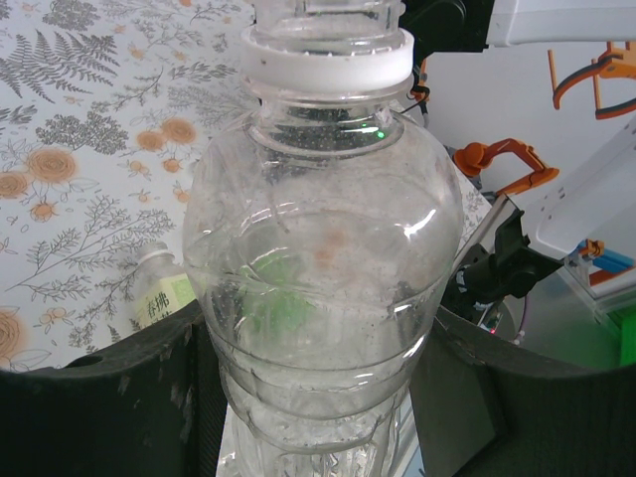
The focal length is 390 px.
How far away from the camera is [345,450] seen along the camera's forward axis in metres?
0.101

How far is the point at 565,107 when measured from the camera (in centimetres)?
67.9

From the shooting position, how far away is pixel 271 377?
0.271ft

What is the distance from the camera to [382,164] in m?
0.076

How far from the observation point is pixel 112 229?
382 mm

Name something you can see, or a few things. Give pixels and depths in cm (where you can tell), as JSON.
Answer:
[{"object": "white ring", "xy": [328, 66]}, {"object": "pale yellow-green label", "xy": [164, 299], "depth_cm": 31.4}, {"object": "unlabelled clear bottle", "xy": [323, 258]}]

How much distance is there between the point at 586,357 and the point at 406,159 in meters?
0.781

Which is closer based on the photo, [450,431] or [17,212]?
[450,431]

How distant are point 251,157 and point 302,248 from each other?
0.85 inches

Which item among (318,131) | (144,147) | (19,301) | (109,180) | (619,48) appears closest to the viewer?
(318,131)

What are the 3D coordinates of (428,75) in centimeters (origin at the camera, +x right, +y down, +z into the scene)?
(23.6, -33.8, 79.6)

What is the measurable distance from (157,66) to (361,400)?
1.803ft

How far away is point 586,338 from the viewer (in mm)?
701

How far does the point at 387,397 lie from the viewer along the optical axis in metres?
0.093

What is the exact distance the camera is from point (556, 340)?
655 mm

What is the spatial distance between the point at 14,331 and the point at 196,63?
41.5 centimetres

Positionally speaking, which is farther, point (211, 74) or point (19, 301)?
point (211, 74)

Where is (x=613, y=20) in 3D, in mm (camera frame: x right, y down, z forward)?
(223, -163, 288)
